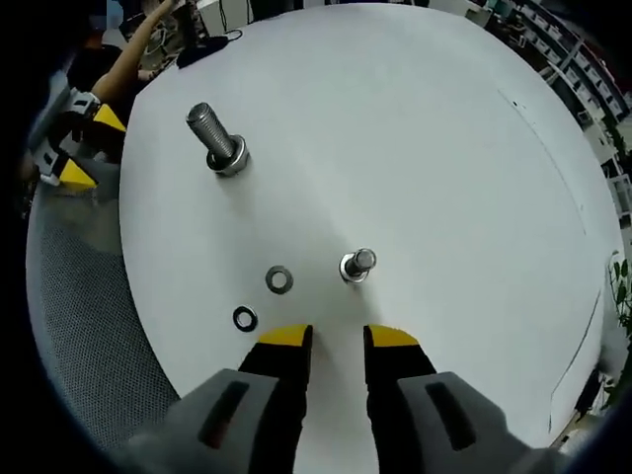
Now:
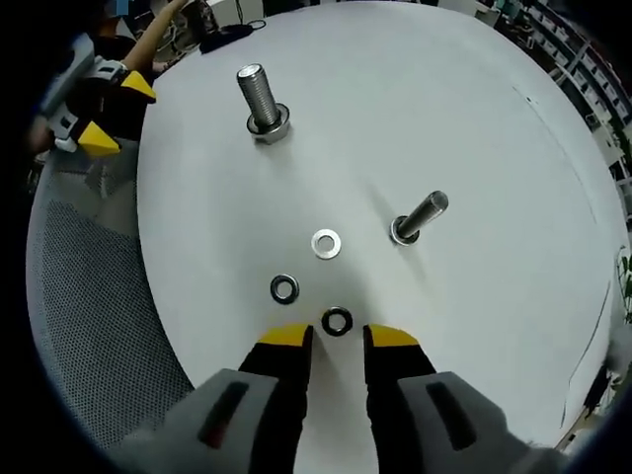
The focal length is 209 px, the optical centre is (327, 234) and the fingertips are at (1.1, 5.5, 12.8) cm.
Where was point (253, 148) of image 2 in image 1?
[215, 181]
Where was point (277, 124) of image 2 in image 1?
[235, 158]
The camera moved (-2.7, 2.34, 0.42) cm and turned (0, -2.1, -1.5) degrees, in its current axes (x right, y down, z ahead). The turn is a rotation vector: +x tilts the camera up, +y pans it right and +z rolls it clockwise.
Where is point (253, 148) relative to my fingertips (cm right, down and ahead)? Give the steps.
In image 1: (215, 181)
Lens distortion: too large to triangulate
Depth by eye ≈ 15.8 cm
Right of the camera ≈ -6.3 cm
Down from the camera ≈ -7.3 cm
Offset = (right, down, depth) - fingertips = (-6.3, -7.3, 15.8) - (1.1, 5.5, 12.8) = (-7.4, -12.8, 3.0) cm
Would the fingertips close on that exact spot? no
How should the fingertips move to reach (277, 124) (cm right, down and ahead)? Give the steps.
In image 1: (235, 158)
Lens distortion: too large to triangulate
Depth by eye ≈ 14.3 cm
Right of the camera ≈ -3.9 cm
Down from the camera ≈ -8.6 cm
Offset = (right, down, depth) - fingertips = (-3.9, -8.6, 14.3) - (1.1, 5.5, 12.8) = (-5.0, -14.1, 1.5) cm
Would the fingertips close on that exact spot? no
